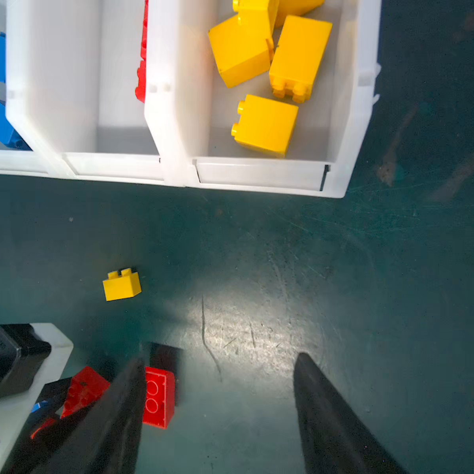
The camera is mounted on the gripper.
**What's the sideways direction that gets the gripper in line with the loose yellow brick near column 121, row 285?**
Left.

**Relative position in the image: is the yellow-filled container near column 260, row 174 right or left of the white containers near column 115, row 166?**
Right.

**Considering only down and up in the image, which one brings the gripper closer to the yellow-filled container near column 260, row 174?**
Up.

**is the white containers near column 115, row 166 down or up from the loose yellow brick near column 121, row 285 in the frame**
Up.

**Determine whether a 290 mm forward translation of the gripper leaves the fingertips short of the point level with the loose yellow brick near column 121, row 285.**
No.

